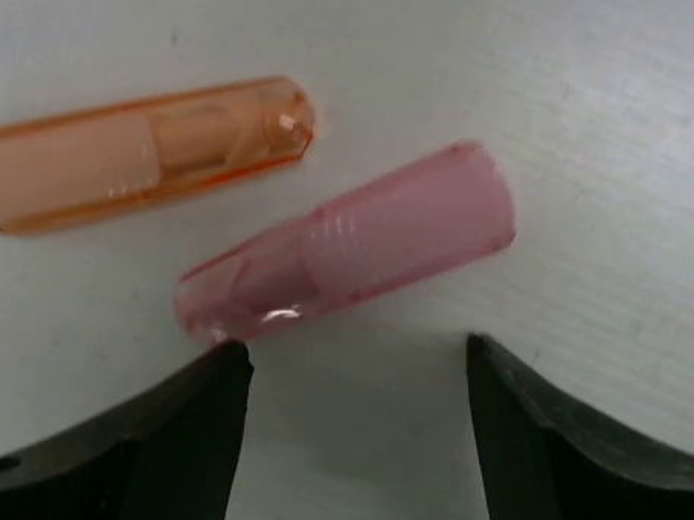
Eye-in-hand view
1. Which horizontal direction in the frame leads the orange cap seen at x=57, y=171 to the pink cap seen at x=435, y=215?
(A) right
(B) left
(A) right
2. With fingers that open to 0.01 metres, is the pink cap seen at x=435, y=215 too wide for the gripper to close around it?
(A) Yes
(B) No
(A) Yes
